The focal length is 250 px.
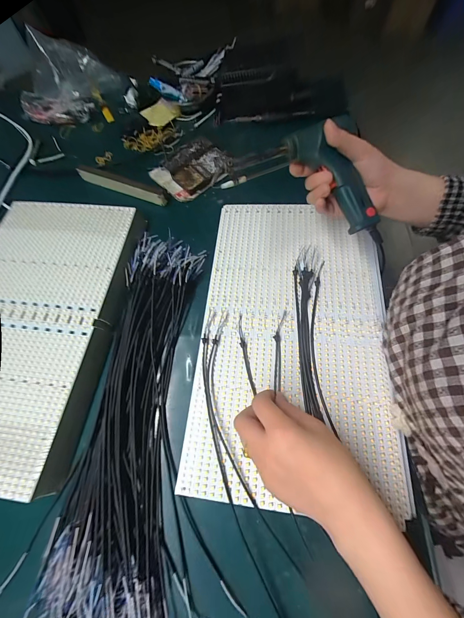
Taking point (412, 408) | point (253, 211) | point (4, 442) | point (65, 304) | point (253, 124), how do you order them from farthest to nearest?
point (253, 124) → point (253, 211) → point (65, 304) → point (4, 442) → point (412, 408)

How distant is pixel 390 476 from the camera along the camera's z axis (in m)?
0.267

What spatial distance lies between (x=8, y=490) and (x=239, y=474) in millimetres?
249

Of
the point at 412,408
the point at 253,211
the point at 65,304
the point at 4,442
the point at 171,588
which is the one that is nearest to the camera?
the point at 412,408

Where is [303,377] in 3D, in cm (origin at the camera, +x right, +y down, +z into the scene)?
(9.0, 8.6, 31.7)

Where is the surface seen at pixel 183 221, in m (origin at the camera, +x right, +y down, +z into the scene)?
(-0.090, -0.161, 0.464)

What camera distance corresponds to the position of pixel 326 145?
0.985 ft

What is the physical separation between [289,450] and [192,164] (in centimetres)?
51.9

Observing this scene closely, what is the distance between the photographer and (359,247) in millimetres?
386

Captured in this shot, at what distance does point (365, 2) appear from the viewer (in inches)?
62.10

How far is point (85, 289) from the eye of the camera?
37.2 cm

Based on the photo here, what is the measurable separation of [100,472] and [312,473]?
0.803ft

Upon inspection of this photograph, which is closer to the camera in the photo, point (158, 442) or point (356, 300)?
point (158, 442)

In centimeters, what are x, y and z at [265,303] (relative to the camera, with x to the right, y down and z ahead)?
(4.8, -0.8, 36.4)

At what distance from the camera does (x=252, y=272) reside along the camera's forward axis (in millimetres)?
385

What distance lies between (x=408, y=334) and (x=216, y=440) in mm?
232

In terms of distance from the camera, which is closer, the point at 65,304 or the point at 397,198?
the point at 397,198

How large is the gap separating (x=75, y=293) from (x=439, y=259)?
44.2cm

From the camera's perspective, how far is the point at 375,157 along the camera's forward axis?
0.992 ft

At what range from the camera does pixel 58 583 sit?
257 millimetres

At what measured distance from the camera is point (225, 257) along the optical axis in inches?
15.86

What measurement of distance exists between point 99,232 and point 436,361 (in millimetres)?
472

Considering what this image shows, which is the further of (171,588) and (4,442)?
(4,442)
